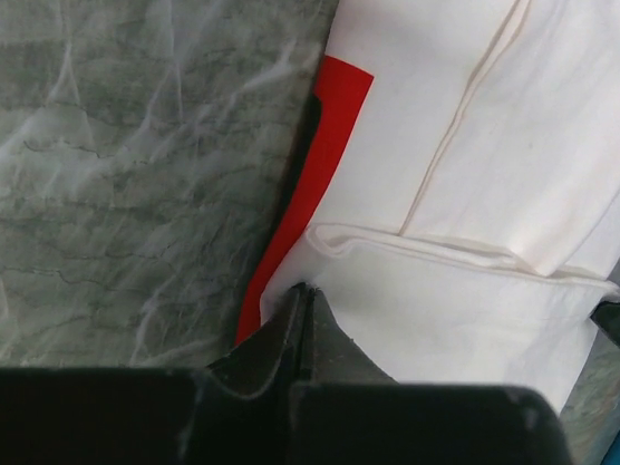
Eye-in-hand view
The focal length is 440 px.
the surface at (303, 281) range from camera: 14.6 centimeters.
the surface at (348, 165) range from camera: 13.9 centimeters.
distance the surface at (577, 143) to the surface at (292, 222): 13.4 centimeters.
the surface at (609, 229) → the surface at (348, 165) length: 18.4 centimeters.
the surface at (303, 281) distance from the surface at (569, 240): 13.7 centimeters.
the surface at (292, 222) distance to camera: 13.8 centimeters.
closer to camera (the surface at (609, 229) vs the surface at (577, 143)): The surface at (577, 143).
